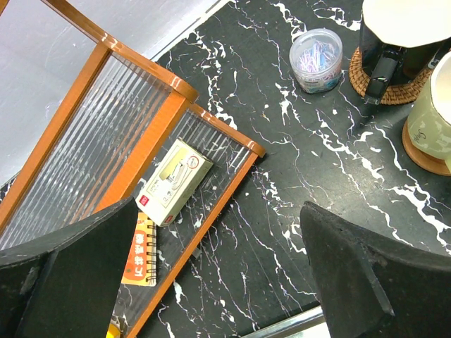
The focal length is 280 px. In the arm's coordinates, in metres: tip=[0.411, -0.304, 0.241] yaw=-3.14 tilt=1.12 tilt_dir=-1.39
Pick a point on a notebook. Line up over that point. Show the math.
Notebook: pixel (139, 272)
Spot straight below the gripper: (281, 221)
Gap right in the image: about -0.204 m
Gap up in the image: about -0.073 m
Image right, in the arm's axes = (cos(yaw), sin(yaw)) = (cos(-3.14), sin(-3.14)) = (-1.000, -0.002)
Image up, in the arm's axes = (-sin(yaw), cos(yaw)) = (0.002, -1.000)
Move = gap right * image right + gap up * image up = -0.204 * (-1.000, -0.002) + (-0.073) * (0.002, -1.000) = (0.204, 0.073) m
New position = tip + move = (0.411, -0.304) + (0.204, 0.073) = (0.615, -0.231) m
Length of the move = sqrt(0.204^2 + 0.073^2) = 0.217 m
Lined up before the move (within 0.02 m)? 0.217 >= 0.02, so no
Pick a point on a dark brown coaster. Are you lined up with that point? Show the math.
Dark brown coaster: pixel (430, 163)
Spot straight below the gripper: (281, 221)
Gap right in the image: about 0.165 m
Gap up in the image: about 0.059 m
Image right, in the arm's axes = (cos(yaw), sin(yaw)) = (cos(-3.14), sin(-3.14)) = (-1.000, -0.002)
Image up, in the arm's axes = (-sin(yaw), cos(yaw)) = (0.002, -1.000)
Move = gap right * image right + gap up * image up = 0.165 * (-1.000, -0.002) + 0.059 * (0.002, -1.000) = (-0.165, -0.059) m
New position = tip + move = (0.411, -0.304) + (-0.165, -0.059) = (0.246, -0.363) m
Length of the move = sqrt((-0.165)^2 + (-0.059)^2) = 0.175 m
Lined up (within 0.02 m)? 0.175 >= 0.02, so no
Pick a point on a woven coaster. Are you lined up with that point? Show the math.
Woven coaster: pixel (402, 94)
Spot straight below the gripper: (281, 221)
Gap right in the image: about 0.148 m
Gap up in the image: about 0.144 m
Image right, in the arm's axes = (cos(yaw), sin(yaw)) = (cos(-3.14), sin(-3.14)) = (-1.000, -0.002)
Image up, in the arm's axes = (-sin(yaw), cos(yaw)) = (0.002, -1.000)
Move = gap right * image right + gap up * image up = 0.148 * (-1.000, -0.002) + 0.144 * (0.002, -1.000) = (-0.148, -0.144) m
New position = tip + move = (0.411, -0.304) + (-0.148, -0.144) = (0.263, -0.448) m
Length of the move = sqrt((-0.148)^2 + (-0.144)^2) = 0.206 m
Lined up (within 0.02 m)? 0.206 >= 0.02, so no
